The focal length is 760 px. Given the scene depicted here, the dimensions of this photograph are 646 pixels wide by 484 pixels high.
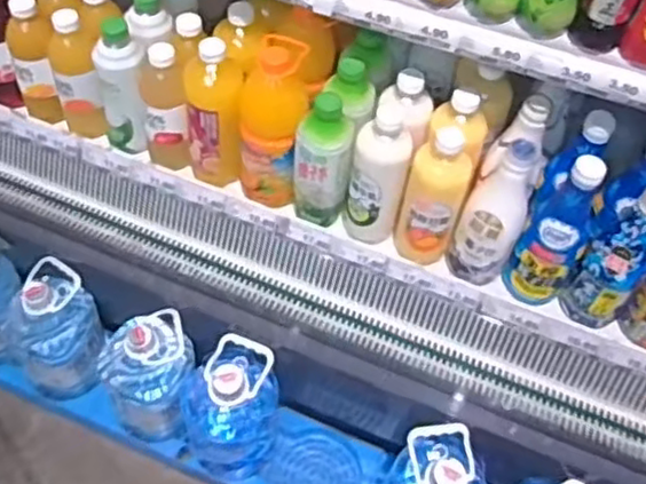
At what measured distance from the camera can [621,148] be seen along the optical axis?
1117 mm

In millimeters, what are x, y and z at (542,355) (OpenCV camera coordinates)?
(339, 172, 1209)

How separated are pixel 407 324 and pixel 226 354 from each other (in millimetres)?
294

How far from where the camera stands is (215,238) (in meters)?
1.329

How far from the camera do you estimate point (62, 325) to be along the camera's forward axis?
137.1 centimetres

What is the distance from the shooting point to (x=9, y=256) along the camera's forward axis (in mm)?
1344

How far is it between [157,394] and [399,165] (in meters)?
0.581

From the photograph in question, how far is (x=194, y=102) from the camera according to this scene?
1.159 meters

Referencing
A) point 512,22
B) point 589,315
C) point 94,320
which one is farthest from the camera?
point 94,320

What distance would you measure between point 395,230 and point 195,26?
0.459 m

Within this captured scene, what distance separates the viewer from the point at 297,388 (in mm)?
1390

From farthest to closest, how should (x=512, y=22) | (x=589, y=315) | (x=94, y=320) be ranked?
(x=94, y=320) > (x=589, y=315) > (x=512, y=22)

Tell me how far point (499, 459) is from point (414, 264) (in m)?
0.332

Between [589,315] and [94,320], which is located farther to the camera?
[94,320]

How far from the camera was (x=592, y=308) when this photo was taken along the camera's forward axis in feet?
3.752

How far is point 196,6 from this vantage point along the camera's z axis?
1264 mm

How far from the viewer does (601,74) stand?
3.151 ft

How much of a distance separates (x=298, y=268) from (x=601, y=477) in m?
0.559

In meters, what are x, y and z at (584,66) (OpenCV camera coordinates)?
(0.337, -0.226, 0.966)

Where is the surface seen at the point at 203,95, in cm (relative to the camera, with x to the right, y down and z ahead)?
(-18.2, -22.4, 114.4)

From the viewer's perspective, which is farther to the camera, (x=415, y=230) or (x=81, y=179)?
(x=81, y=179)

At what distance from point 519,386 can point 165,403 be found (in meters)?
0.587

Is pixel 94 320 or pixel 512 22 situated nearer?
pixel 512 22
